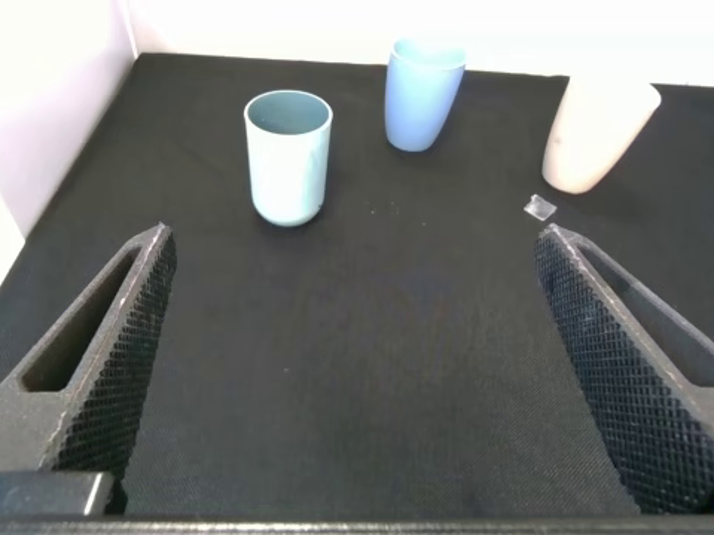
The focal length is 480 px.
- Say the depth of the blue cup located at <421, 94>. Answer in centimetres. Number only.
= 47.5
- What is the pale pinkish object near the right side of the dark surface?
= A cup
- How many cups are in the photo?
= There are three cups.
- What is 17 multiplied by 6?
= 102
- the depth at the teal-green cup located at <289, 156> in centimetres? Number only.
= 37.3
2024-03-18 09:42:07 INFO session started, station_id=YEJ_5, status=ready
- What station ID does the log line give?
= The station ID is YEJ_5.
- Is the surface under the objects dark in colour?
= Yes, it is
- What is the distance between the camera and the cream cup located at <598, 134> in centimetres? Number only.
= 45.6
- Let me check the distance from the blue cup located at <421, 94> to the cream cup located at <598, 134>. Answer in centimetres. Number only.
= 16.4
